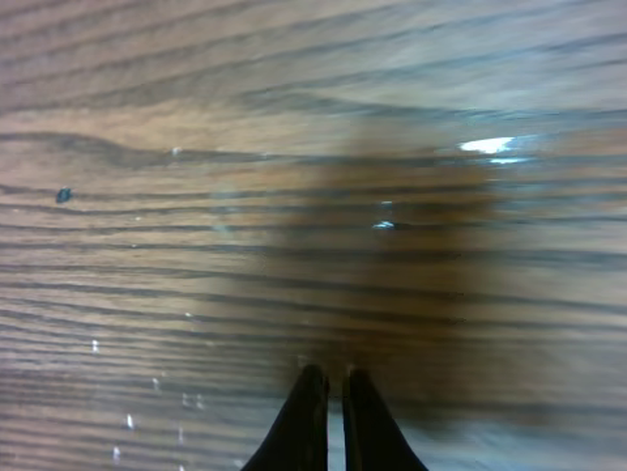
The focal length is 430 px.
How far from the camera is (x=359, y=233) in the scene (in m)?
0.100

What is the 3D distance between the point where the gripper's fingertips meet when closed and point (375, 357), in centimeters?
1.1

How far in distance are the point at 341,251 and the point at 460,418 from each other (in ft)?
0.157

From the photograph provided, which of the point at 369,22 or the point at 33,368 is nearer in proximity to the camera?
the point at 369,22

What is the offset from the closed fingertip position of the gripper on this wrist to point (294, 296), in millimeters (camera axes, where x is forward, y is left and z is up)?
(10, 12, 19)

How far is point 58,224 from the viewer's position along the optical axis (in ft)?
0.395

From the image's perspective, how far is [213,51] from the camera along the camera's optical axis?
105 mm

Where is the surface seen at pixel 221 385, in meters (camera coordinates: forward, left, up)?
(0.112, 0.024, -0.039)

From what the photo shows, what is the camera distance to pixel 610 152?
84 millimetres

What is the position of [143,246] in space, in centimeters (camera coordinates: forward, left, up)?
(11.4, 4.4, -0.3)

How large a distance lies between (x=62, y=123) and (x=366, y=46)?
0.083 m

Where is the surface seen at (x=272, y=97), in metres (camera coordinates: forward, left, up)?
(0.102, 0.010, 0.033)

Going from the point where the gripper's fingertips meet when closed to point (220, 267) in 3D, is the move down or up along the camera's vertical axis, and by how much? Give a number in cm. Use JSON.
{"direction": "up", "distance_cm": 2.6}

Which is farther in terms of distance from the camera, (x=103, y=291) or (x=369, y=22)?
(x=103, y=291)

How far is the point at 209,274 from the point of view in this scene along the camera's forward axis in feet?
0.361

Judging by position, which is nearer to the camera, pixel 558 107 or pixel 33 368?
pixel 558 107

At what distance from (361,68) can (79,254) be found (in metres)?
0.089

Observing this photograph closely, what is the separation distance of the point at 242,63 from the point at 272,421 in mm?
89

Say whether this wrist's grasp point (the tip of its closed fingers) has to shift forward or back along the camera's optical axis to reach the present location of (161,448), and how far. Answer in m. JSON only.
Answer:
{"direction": "forward", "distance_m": 0.024}

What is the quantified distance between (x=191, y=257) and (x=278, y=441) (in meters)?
0.061

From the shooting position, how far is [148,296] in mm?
115

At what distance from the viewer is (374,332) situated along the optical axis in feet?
0.330

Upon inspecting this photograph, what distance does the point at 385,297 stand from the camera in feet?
0.325

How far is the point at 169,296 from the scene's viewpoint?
11.4 cm
